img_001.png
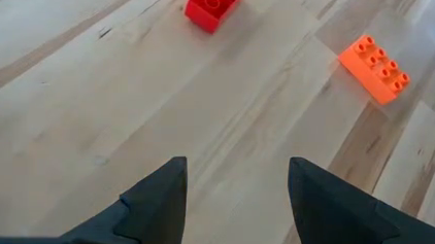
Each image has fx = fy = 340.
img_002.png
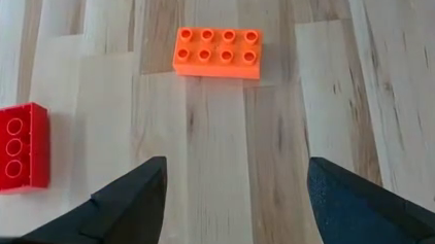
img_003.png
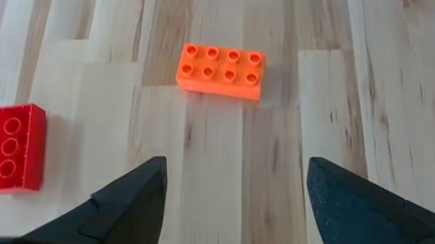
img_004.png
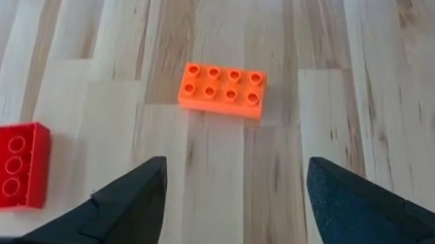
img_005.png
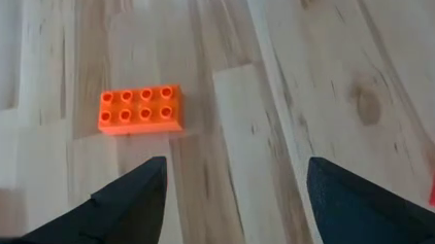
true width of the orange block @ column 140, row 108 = 3.5cm
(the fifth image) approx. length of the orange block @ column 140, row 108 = 6.5cm
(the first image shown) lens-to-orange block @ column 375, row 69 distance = 31.5cm
